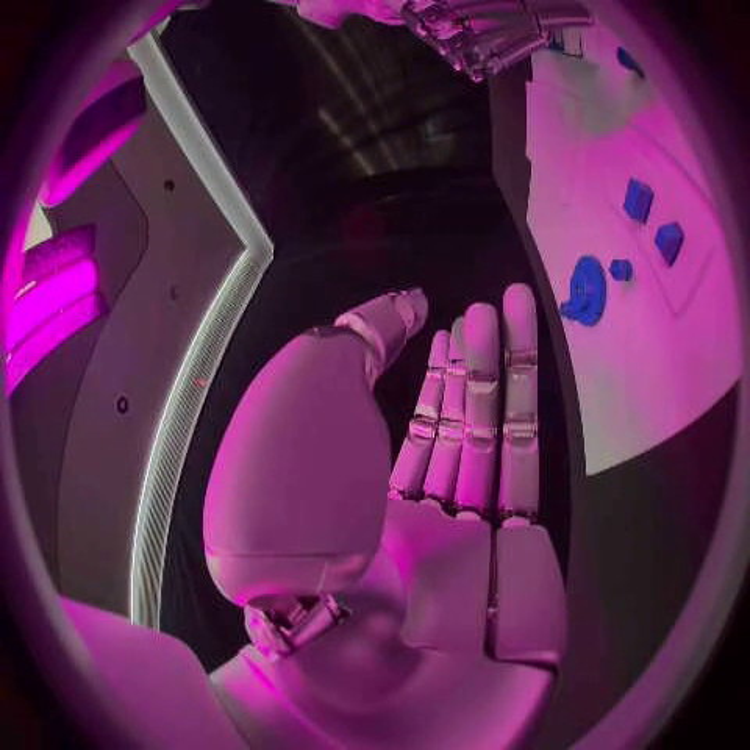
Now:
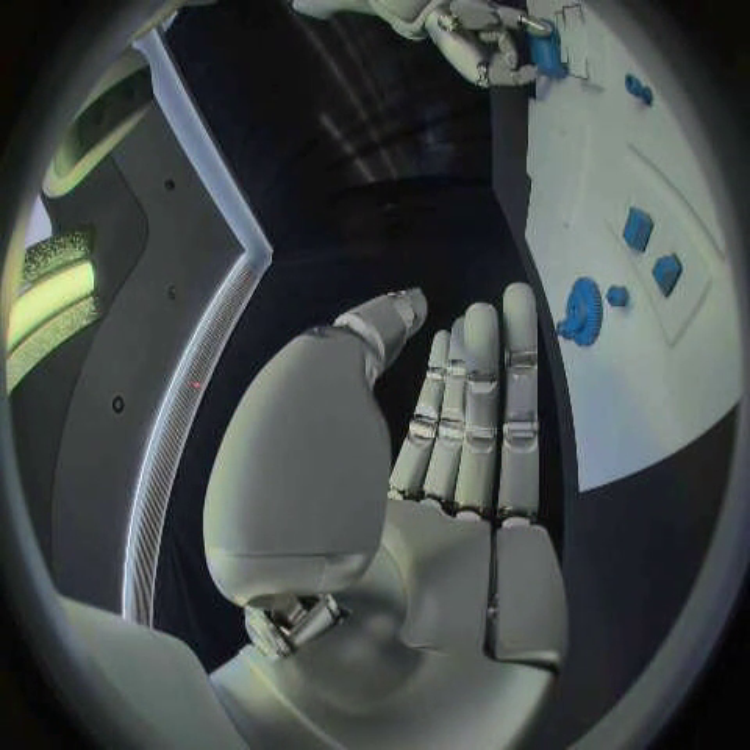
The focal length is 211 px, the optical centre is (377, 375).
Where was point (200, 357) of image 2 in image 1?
[203, 356]
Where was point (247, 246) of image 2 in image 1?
[248, 243]
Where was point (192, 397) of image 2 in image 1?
[197, 395]
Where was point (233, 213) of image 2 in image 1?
[233, 211]
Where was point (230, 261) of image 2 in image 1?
[231, 259]
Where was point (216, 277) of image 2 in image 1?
[217, 276]
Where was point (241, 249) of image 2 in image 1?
[242, 246]
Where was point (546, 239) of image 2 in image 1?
[547, 221]
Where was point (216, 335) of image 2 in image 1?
[219, 333]
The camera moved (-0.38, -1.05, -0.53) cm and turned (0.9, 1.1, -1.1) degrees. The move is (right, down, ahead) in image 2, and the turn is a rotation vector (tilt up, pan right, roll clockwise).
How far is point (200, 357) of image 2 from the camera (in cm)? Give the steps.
Same point in image 1: (203, 356)
Lens distortion: too large to triangulate
Estimated depth ~ 105.9 cm
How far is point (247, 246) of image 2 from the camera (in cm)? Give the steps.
Same point in image 1: (248, 243)
Lens distortion: too large to triangulate
Estimated depth ~ 135.0 cm
